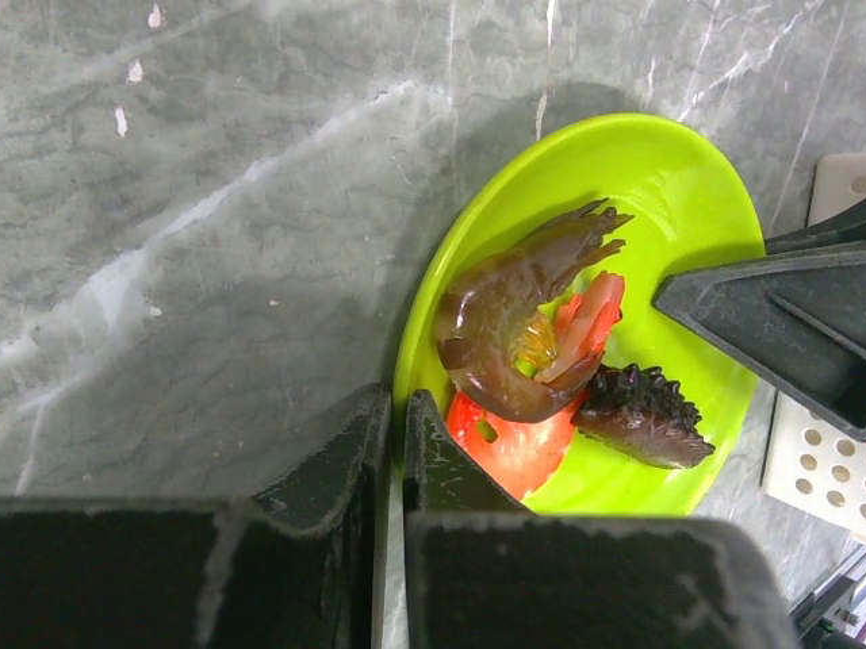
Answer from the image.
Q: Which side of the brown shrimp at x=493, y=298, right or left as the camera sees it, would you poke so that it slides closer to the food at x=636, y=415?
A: Left
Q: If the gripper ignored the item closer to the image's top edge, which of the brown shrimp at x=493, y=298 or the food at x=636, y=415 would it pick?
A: The food
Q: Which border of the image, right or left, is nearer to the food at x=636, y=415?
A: Right
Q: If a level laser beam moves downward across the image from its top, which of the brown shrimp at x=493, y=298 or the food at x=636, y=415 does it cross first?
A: The brown shrimp
